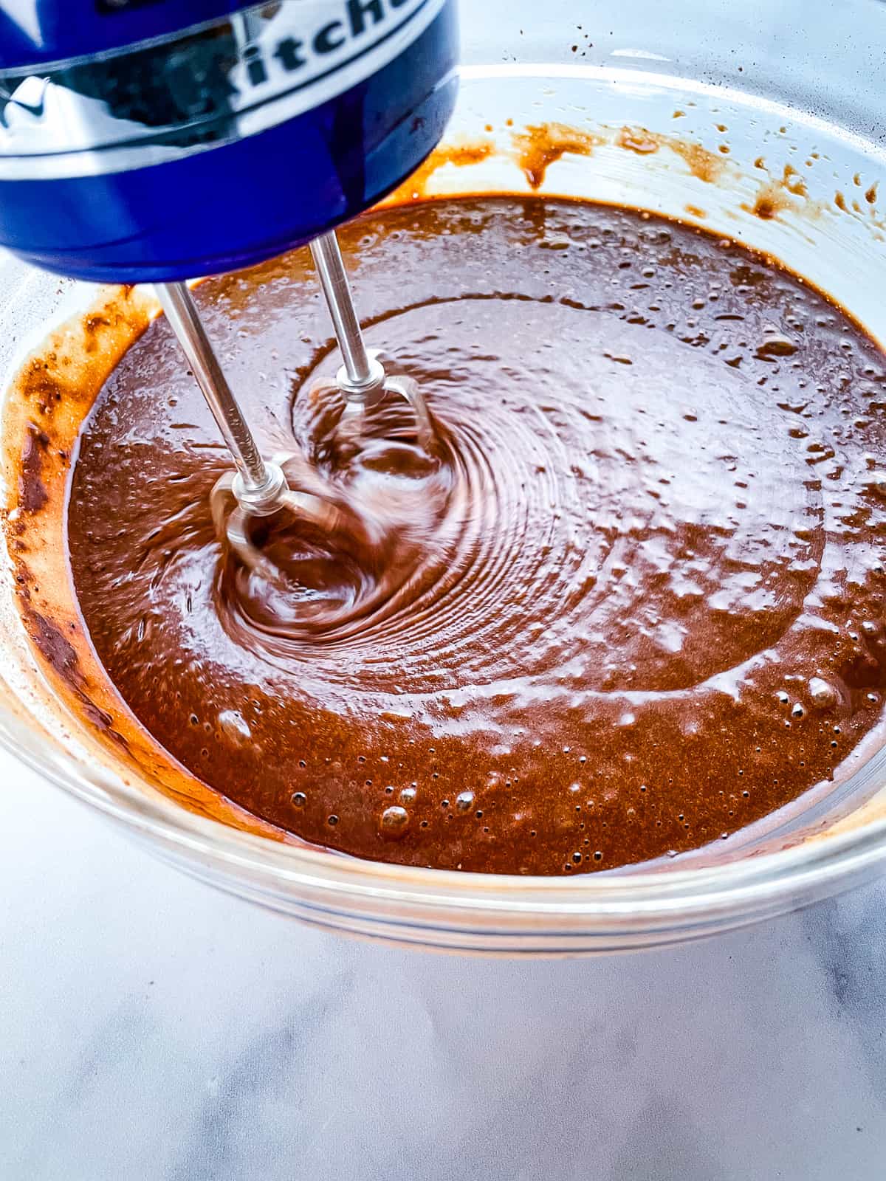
- In terms of depth, which comes first from the camera: pixel (340, 728) or pixel (464, 205)?
- pixel (340, 728)
- Can you tell how far the beater shaft at (222, 401) is from the camera? I need it in centimeters.
- 35.0 cm
- Which of pixel (142, 639) or pixel (705, 965) is the shorter distance from the camera?
- pixel (705, 965)
